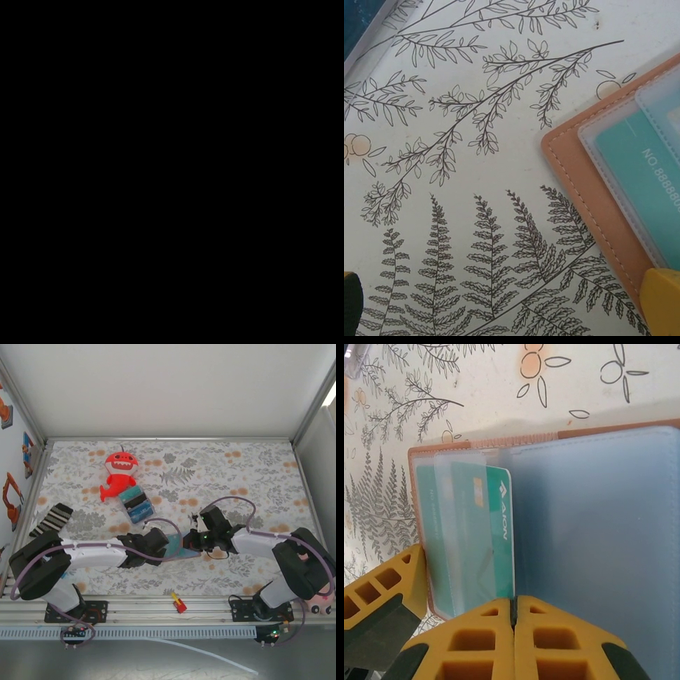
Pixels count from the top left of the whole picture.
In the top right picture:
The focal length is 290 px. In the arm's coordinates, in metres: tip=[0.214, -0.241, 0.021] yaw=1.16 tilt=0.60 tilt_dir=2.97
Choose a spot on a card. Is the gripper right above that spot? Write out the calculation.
Card: at (658, 199)
Going straight down, the gripper lands at: (506, 276)
Gap right in the picture ~ 0.052 m
Gap up in the picture ~ 0.027 m
Picture right, in the arm's axes = (cos(yaw), sin(yaw)) = (cos(1.16), sin(1.16)) = (0.399, 0.917)
Picture up, in the arm's axes = (-sin(yaw), cos(yaw)) = (-0.917, 0.399)
Move = gap right * picture right + gap up * picture up = 0.052 * (0.399, 0.917) + 0.027 * (-0.917, 0.399) = (-0.004, 0.058) m
New position = tip + move = (0.214, -0.241) + (-0.004, 0.058) = (0.210, -0.183) m
Distance to move = sqrt((-0.004)**2 + 0.058**2) = 0.058 m
Lined up (within 0.02 m)? 0.058 >= 0.02, so no
